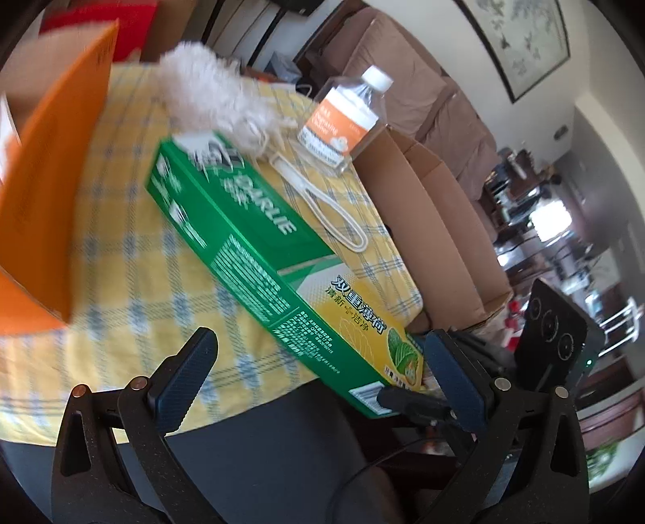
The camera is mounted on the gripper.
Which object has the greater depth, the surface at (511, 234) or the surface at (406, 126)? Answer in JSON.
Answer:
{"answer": "surface at (511, 234)"}
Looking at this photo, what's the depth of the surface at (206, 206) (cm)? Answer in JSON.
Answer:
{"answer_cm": 12.1}
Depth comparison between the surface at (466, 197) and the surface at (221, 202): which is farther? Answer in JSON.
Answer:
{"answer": "surface at (466, 197)"}
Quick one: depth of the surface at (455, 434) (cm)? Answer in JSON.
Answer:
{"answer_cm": 10.5}
